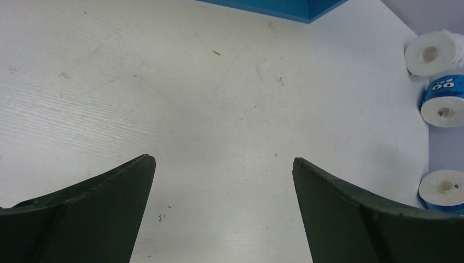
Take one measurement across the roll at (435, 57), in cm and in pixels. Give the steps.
Physical size ≈ 10.7 cm
Endpoints: (431, 32), (438, 73)
Size in the image = √((438 − 431)² + (73 − 32)²) = 42 px
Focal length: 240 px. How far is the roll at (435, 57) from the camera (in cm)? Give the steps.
Distance = focal length × physical size / size in the image = 240 × 10.7 / 42 = 61.1 cm
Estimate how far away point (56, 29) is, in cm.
25.0
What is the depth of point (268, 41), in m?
0.40
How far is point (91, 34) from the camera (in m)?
0.27
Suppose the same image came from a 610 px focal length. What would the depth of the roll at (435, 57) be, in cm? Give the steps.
Distance = focal length × physical size / size in the image = 610 × 10.7 / 42 = 155.4 cm
